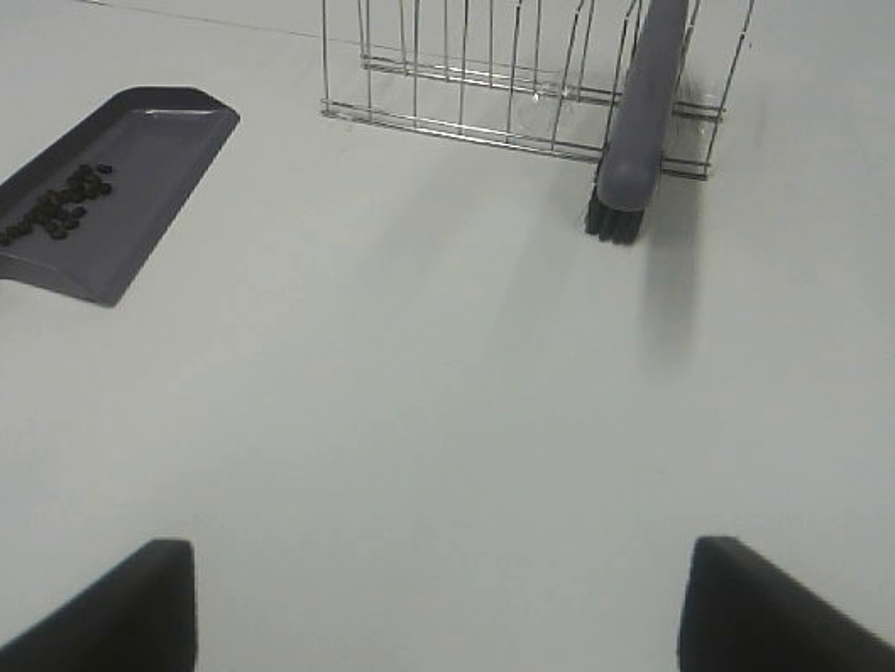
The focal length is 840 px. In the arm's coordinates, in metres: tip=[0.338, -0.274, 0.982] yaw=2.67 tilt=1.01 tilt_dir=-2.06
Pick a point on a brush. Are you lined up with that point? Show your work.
Brush: at (642, 110)
Spot straight below the gripper: below the image
Error right in the image ≈ 0.125 m
Error up in the image ≈ 0.351 m
Image right, in the arm's axes = (cos(yaw), sin(yaw)) = (cos(2.67), sin(2.67)) = (-0.891, 0.454)
Image up, in the arm's axes = (-sin(yaw), cos(yaw)) = (-0.454, -0.891)
Move = error right · image right + error up · image up = 0.125 · (-0.891, 0.454) + 0.351 · (-0.454, -0.891) = (-0.271, -0.256) m
Goal = tip + move = (0.338, -0.274) + (-0.271, -0.256) = (0.067, -0.530) m
Length of the move = √((-0.271)² + (-0.256)²) = 0.373 m
Lined up (within 0.02 m)? 0.373 ≥ 0.02, so no
